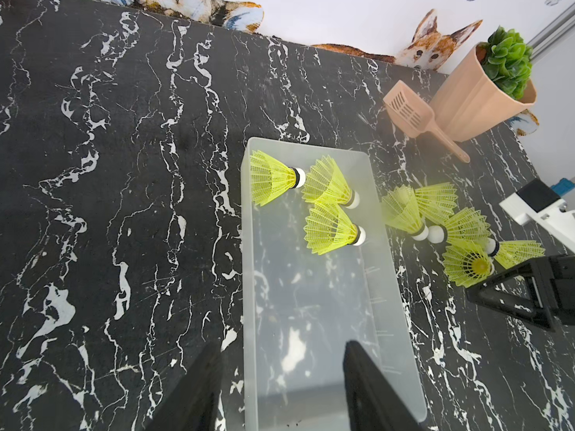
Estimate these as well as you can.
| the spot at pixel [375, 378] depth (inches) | 3.0 |
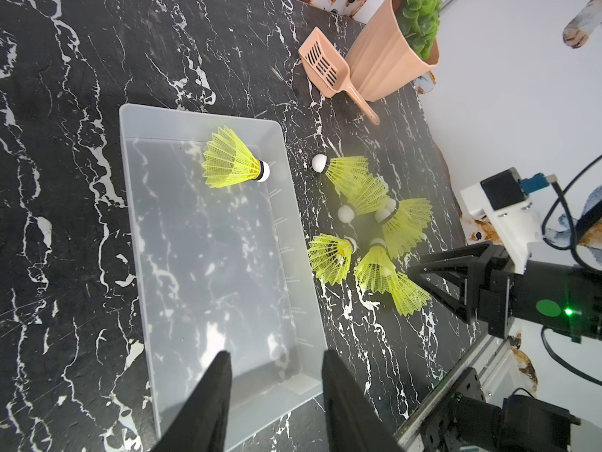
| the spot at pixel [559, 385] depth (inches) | 24.5 |
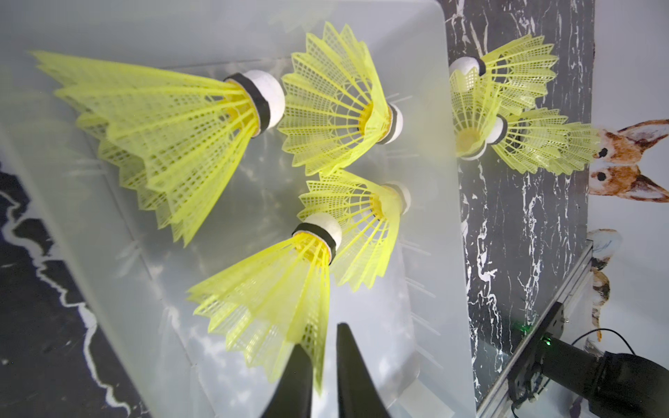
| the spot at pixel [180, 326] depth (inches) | 4.9 |
